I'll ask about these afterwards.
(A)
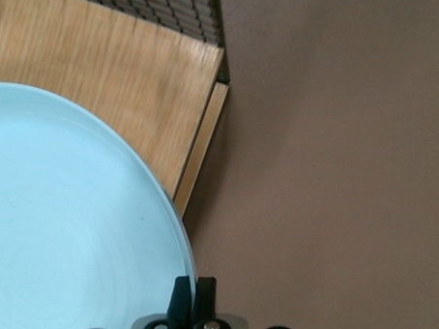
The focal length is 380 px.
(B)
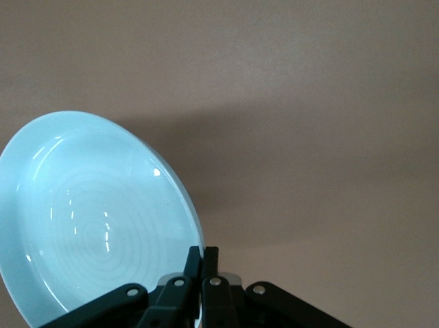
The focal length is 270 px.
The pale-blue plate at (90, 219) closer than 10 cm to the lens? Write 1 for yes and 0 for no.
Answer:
0
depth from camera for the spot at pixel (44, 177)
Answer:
18 cm.
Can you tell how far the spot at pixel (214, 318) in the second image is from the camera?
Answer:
9 cm.
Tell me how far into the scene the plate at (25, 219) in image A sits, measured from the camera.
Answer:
18 cm.
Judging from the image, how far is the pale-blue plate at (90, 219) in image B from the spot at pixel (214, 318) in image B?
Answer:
12 cm.
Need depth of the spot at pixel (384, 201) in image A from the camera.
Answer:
35 cm.
